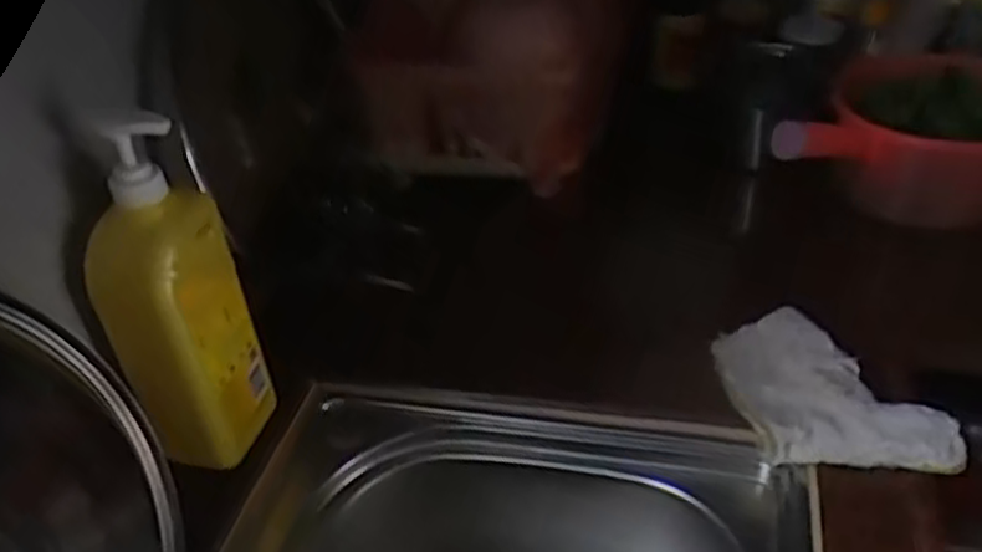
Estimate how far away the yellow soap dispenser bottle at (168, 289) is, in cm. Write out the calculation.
Endpoints: (110, 112), (220, 470)
Real size ~ 27.3 cm
Size in the image = sqrt((220 - 110)**2 + (470 - 112)**2) = 375 px
Focal length ~ 840 px
Depth = focal length * real size / size in the image = 840 * 27.3 / 375 = 61.2 cm
